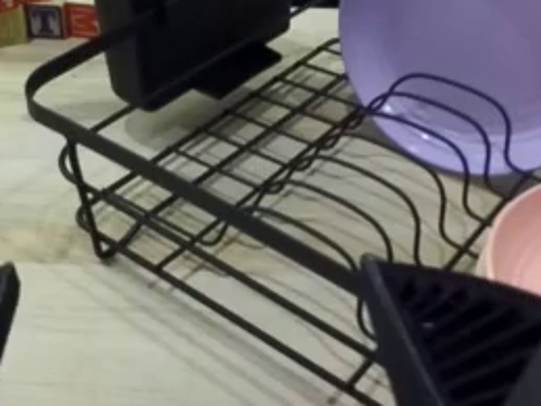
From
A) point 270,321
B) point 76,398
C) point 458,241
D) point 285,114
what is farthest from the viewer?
point 285,114

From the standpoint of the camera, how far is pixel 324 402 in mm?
349

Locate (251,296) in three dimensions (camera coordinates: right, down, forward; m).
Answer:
(-0.010, 0.048, 0.395)

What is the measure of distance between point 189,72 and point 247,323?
17.6 centimetres

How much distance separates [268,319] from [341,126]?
15.4 cm

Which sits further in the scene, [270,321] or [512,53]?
[512,53]

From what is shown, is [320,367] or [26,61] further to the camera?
[26,61]

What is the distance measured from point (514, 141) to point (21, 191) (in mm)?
292

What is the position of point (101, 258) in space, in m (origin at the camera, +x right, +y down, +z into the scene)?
(-0.091, 0.030, 0.405)

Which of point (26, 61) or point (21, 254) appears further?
point (26, 61)

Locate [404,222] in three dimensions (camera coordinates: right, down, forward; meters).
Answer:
(0.074, 0.011, 0.441)

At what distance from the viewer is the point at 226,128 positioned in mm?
508

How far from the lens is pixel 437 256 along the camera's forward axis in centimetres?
41.9

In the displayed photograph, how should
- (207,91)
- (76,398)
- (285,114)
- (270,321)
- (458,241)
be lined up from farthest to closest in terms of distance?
(285,114), (207,91), (458,241), (270,321), (76,398)

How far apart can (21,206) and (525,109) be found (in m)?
0.298

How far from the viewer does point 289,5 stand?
0.532m

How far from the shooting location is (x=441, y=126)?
1.591 feet

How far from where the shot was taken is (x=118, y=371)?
0.352 metres

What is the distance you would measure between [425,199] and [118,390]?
0.704 ft

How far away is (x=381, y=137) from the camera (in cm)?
51.0

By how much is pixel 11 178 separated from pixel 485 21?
0.297m

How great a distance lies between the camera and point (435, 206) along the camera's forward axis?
45.4cm

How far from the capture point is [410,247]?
1.396 feet
